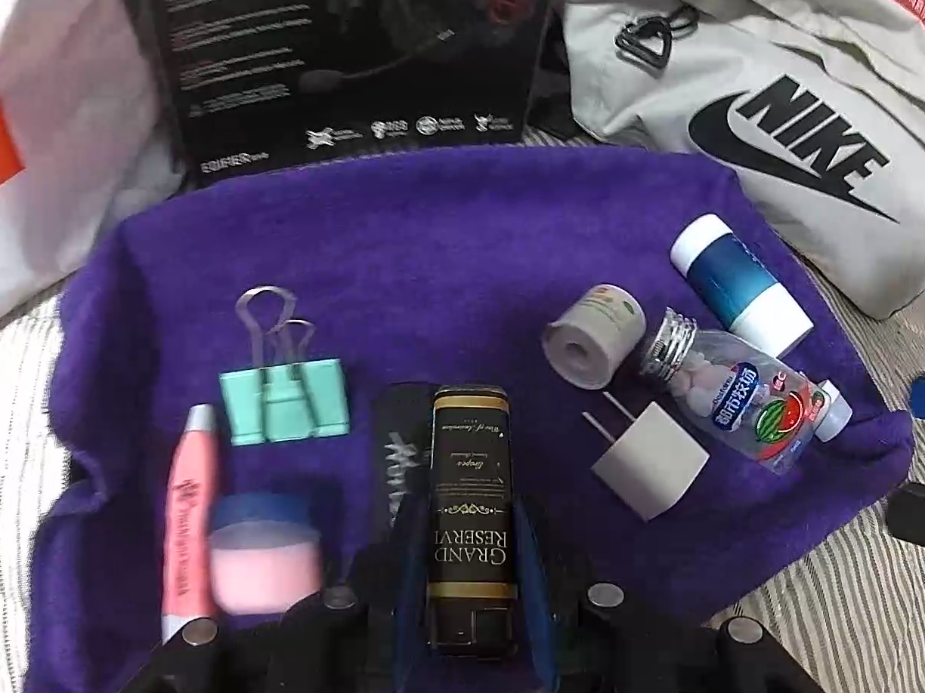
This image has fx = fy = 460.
If the robot picked up the purple towel at (428, 266), would it need to carry it left or right to reach the tape roll?
1. left
2. right
2.
In the picture, would the grey Nike bag at (802, 78) be moved right or left to get to the black Grand Reserve lighter?
1. left
2. right
1.
Is the tape roll less wide than 1.5 cm?
1. Yes
2. No
2.
What horizontal direction, left or right, takes the black Grand Reserve lighter to the green binder clip in this picture?
1. left
2. right
1.
Image-space vertical direction needed to move the grey Nike bag at (802, 78) onto the black Grand Reserve lighter: up or down?
1. down
2. up
1.
Look at the grey Nike bag at (802, 78). Is the black Grand Reserve lighter farther from the camera than that, or closer?
1. closer
2. farther
1.
